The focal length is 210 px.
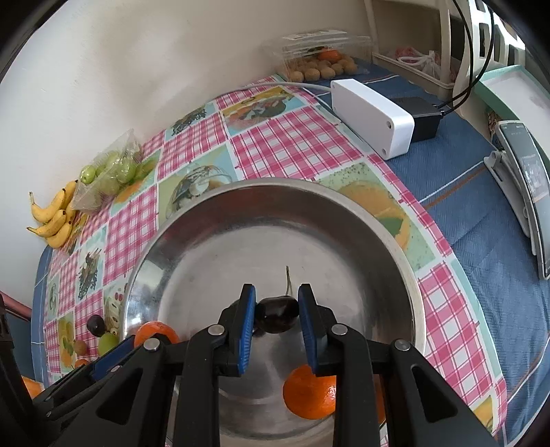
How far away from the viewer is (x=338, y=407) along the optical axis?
44 mm

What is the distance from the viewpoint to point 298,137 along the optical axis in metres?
0.226

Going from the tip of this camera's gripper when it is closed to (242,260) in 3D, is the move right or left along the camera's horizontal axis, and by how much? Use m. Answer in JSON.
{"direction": "left", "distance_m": 0.028}

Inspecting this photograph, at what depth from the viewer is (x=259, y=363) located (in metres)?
0.135

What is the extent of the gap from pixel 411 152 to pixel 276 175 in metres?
0.149

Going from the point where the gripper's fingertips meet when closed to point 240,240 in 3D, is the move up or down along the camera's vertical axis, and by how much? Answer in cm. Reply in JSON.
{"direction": "up", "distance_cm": 3.3}

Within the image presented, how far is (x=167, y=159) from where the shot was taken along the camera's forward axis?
0.292 metres

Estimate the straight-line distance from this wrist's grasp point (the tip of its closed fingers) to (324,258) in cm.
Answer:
4.8

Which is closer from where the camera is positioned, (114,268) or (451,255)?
(451,255)

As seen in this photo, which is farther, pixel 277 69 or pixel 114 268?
pixel 277 69

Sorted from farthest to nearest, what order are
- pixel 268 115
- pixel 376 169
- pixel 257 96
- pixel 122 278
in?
pixel 257 96 > pixel 268 115 > pixel 122 278 > pixel 376 169

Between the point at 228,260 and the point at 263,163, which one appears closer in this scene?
the point at 228,260

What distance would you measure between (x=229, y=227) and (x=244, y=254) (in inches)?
1.19

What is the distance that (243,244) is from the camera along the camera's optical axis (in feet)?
0.596

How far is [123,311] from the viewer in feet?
0.495

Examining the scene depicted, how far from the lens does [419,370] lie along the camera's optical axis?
50 millimetres

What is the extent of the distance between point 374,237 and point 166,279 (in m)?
0.181

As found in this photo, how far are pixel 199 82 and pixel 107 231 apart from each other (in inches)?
13.21

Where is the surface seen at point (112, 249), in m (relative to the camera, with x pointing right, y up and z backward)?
(-0.241, -0.019, -0.248)

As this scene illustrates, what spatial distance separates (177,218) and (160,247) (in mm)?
32

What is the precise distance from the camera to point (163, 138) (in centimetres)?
35.2

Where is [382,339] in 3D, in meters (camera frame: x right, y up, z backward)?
(0.070, -0.066, -0.111)

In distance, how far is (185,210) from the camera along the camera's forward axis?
0.580 ft

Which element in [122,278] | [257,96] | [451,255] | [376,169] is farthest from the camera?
[257,96]

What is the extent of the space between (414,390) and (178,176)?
309 mm

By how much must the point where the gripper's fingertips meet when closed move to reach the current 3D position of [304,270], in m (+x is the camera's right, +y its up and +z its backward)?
(0.022, 0.011, -0.027)

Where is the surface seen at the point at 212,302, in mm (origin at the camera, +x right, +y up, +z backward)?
(-52, -56, -168)
